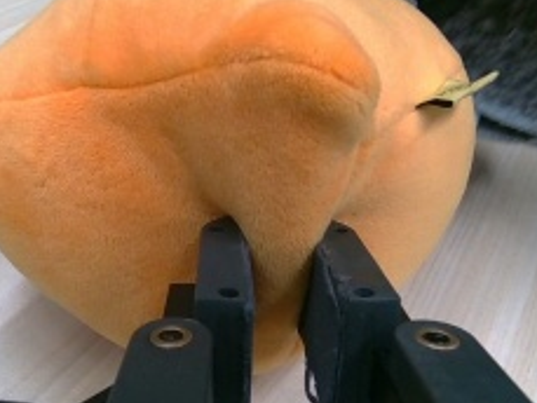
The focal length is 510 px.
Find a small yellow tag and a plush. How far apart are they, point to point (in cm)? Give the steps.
Small yellow tag: pixel (456, 90), depth ≈ 11.9 cm
Plush: pixel (202, 94), depth ≈ 9.0 cm
Difference across the image ≈ 5.9 cm
Depth difference = 11.9 − 9.0 = 2.9 cm
Straight-line distance = √(difference across the image² + depth difference²) = √(5.9² + 2.9²) = 6.6 cm
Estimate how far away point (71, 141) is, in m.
0.102
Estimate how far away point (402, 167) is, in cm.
11.3
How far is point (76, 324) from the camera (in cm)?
16.4
